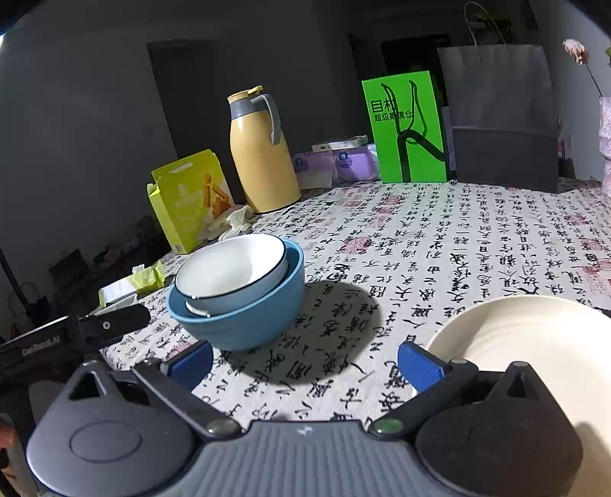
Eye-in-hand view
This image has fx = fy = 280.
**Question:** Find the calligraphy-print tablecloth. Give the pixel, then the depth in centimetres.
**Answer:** (458, 245), 35.6 cm

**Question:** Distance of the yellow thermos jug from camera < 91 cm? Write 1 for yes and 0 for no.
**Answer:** 1

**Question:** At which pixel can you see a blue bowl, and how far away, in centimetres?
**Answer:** (244, 314), 22.5 cm

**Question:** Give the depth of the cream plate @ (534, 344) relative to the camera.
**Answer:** 18.1 cm.

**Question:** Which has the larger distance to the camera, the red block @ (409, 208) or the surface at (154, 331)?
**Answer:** Not in frame.

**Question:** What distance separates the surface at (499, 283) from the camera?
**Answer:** 26.8 cm.

